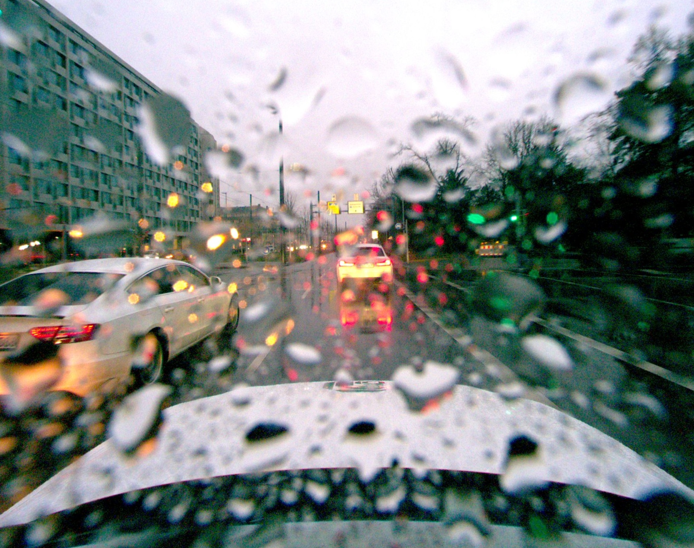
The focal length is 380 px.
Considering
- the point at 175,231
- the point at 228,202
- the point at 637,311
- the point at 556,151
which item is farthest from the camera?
the point at 175,231

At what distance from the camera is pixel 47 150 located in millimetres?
45941

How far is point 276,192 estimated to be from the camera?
26019 millimetres

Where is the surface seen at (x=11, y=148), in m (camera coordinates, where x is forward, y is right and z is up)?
(41.54, -37.68, 14.01)

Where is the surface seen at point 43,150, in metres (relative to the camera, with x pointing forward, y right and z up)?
(45.34, -37.12, 15.01)

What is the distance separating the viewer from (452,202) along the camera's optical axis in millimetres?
43103

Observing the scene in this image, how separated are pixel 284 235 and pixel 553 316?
21356 millimetres

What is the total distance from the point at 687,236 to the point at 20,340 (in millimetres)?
26061

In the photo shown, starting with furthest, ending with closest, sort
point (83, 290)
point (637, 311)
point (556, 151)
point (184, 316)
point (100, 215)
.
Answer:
point (100, 215)
point (556, 151)
point (637, 311)
point (184, 316)
point (83, 290)

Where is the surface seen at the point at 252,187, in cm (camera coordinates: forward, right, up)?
(3003, -760, 693)

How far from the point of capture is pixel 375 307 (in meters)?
11.5

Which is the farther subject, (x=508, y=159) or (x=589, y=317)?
(x=508, y=159)

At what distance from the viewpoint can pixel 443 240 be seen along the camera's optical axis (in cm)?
4028

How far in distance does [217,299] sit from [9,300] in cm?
308

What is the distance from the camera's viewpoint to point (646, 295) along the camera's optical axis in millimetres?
9349

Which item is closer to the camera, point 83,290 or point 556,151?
point 83,290

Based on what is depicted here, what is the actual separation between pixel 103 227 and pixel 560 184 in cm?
6662

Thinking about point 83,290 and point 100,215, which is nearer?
point 83,290

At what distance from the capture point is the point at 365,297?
1155cm

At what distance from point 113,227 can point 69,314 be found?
215 ft

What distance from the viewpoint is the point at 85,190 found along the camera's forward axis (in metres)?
52.9

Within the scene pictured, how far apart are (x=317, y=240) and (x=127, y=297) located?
4740cm

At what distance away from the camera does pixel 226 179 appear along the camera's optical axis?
96.1ft
